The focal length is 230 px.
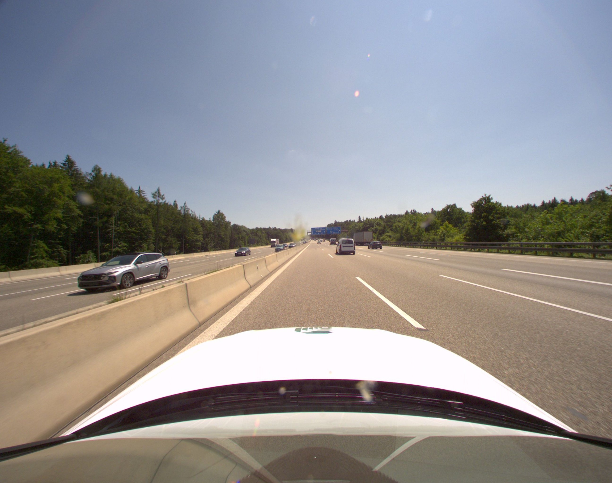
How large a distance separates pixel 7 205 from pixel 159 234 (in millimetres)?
35044

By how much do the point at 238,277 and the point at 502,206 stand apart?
37587mm

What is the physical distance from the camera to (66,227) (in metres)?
49.3

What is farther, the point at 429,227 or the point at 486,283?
the point at 429,227

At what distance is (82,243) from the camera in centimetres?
6681

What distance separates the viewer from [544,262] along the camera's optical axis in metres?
13.6

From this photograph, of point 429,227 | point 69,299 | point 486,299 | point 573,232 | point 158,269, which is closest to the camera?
point 486,299

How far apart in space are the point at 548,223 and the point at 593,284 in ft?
84.8

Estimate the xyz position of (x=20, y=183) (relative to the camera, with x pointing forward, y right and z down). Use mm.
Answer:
(37514, -47535, -9182)

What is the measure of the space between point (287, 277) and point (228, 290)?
412 centimetres

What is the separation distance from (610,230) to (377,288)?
26740 mm

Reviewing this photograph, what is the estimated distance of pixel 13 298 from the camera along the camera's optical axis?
1028 cm

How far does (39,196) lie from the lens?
4165 cm

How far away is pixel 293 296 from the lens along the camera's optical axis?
6.47 metres

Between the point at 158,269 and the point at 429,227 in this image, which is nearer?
the point at 158,269

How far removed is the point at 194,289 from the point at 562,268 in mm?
15667

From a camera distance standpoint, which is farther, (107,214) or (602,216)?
(107,214)

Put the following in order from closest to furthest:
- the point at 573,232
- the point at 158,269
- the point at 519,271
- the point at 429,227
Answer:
the point at 519,271
the point at 158,269
the point at 573,232
the point at 429,227

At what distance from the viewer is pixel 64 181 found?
42879 mm

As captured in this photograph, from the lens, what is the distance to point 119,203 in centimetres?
6057

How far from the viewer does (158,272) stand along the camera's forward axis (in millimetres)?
13140

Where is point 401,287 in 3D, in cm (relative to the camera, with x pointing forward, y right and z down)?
(729, 292, 150)

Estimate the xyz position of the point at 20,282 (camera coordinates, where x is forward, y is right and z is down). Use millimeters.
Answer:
(18346, -23192, 3320)
